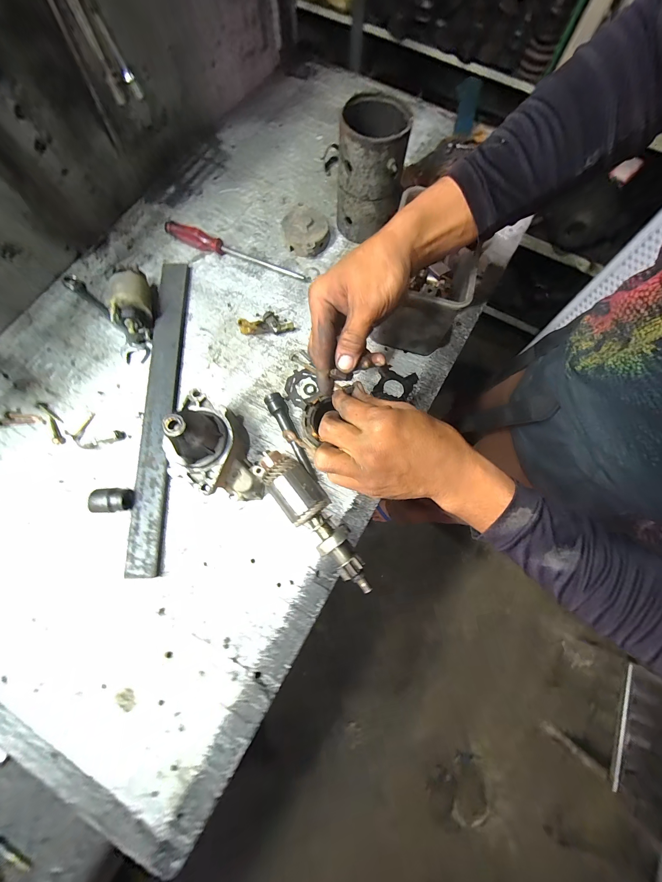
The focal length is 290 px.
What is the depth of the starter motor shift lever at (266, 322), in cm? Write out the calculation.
Edge pixels: (237, 325), (293, 323)
Real size ≈ 7.8 cm
Apparent size = sqrt((293 - 237)^2 + (325 - 323)^2) = 56 px
Depth = focal length * real size / apparent size = 290 * 7.8 / 56 = 40.4 cm
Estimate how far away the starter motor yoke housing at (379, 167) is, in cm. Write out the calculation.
Edge pixels: (380, 92), (354, 243)
Real size ≈ 21.7 cm
Apparent size = sqrt((380 - 354)^2 + (243 - 92)^2) = 153 px
Depth = focal length * real size / apparent size = 290 * 21.7 / 153 = 41.1 cm
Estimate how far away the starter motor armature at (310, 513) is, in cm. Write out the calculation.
Edge pixels: (267, 453), (371, 590)
Real size ≈ 20.0 cm
Apparent size = sqrt((371 - 267)^2 + (590 - 453)^2) = 172 px
Depth = focal length * real size / apparent size = 290 * 20.0 / 172 = 33.7 cm
